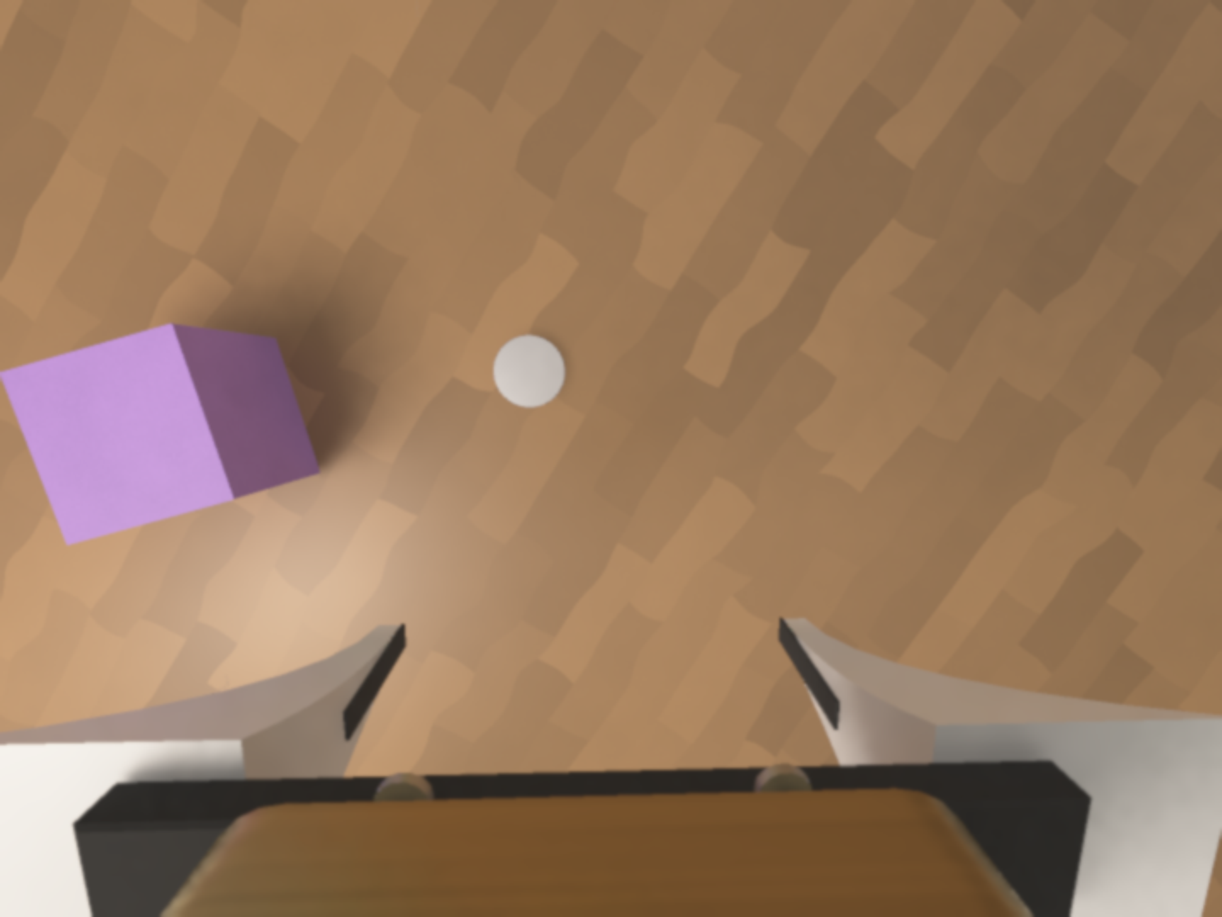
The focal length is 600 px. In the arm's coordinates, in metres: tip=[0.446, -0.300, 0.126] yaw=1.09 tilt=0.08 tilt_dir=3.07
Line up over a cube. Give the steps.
Cube: pixel (158, 427)
Going straight down, the gripper lands at: (603, 506)
Error right in the picture ≈ -0.121 m
Error up in the picture ≈ 0.034 m
Picture right, in the arm's axes = (cos(yaw), sin(yaw)) = (cos(1.09), sin(1.09)) = (0.462, 0.887)
Picture up, in the arm's axes = (-sin(yaw), cos(yaw)) = (-0.887, 0.462)
Move = error right × picture right + error up × picture up = -0.121 × (0.462, 0.887) + 0.034 × (-0.887, 0.462) = (-0.086, -0.092) m
Target = tip + move = (0.446, -0.300) + (-0.086, -0.092) = (0.360, -0.392) m
Length of the move = √((-0.086)² + (-0.092)²) = 0.126 m
Lined up before the move (within 0.02 m)? 0.126 ≥ 0.02, so no
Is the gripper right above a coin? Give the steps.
Coin: pixel (528, 371)
Going straight down, the gripper lands at: (603, 506)
Error right in the picture ≈ -0.026 m
Error up in the picture ≈ 0.050 m
Picture right, in the arm's axes = (cos(yaw), sin(yaw)) = (cos(1.09), sin(1.09)) = (0.462, 0.887)
Picture up, in the arm's axes = (-sin(yaw), cos(yaw)) = (-0.887, 0.462)
Move = error right × picture right + error up × picture up = -0.026 × (0.462, 0.887) + 0.050 × (-0.887, 0.462) = (-0.056, 0.000) m
Target = tip + move = (0.446, -0.300) + (-0.056, 0.000) = (0.390, -0.300) m
Length of the move = √((-0.056)² + 0.000²) = 0.056 m
Lined up (within 0.02 m)? 0.056 ≥ 0.02, so no
